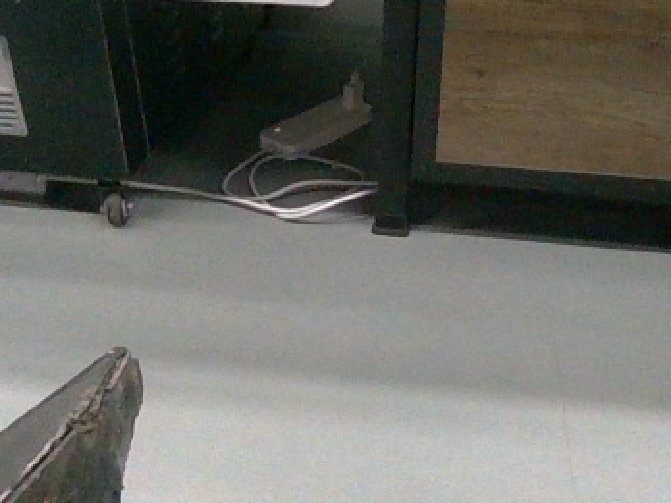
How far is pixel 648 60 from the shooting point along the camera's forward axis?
86.3cm

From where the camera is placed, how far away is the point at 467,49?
2.943 ft

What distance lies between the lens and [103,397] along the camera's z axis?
0.292 feet

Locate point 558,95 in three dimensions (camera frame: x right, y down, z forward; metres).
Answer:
(0.269, -0.189, 0.910)

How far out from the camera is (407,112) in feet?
3.17

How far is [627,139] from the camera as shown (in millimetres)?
929

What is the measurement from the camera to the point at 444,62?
2.996 feet

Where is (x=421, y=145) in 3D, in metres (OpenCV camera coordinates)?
(0.112, -0.138, 0.990)

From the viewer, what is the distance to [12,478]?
0.07 metres

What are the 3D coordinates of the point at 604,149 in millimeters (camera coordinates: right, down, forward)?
(338, -128, 944)

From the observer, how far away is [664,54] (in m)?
0.86

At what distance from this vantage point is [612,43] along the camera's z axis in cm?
85.8
